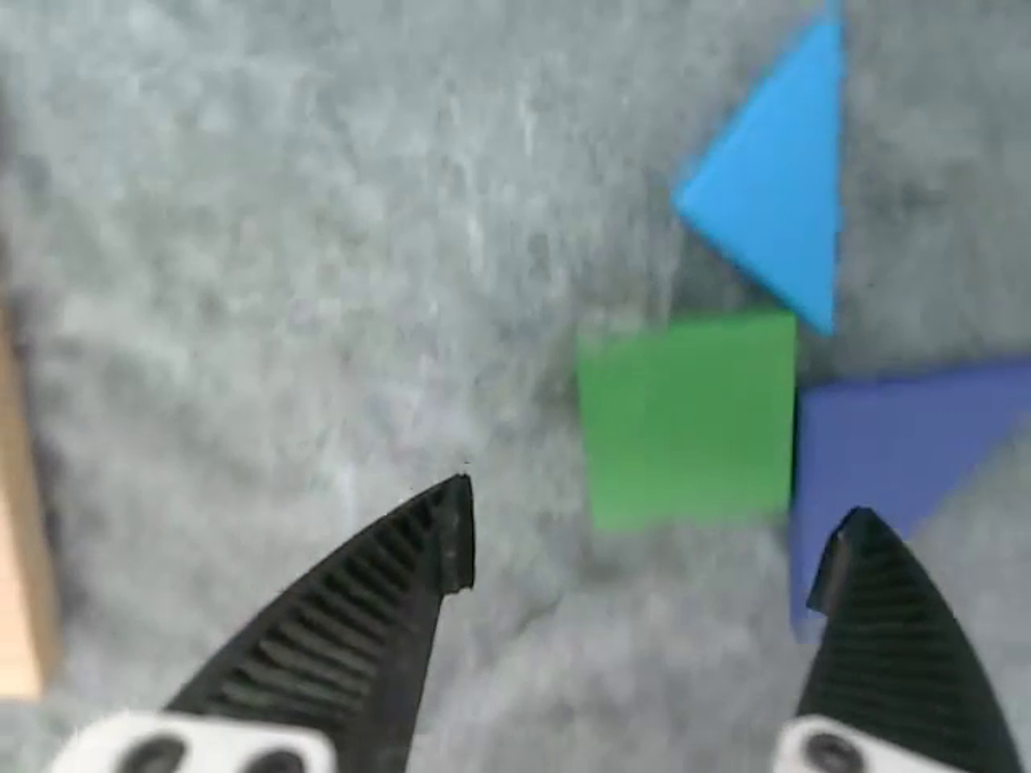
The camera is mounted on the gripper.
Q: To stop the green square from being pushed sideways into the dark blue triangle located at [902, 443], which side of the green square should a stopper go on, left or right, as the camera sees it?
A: Right.
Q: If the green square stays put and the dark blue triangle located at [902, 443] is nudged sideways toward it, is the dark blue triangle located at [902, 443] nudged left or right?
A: Left.
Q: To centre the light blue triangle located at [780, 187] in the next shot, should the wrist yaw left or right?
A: Right.
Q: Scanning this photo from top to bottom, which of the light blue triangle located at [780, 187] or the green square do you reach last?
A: The green square.
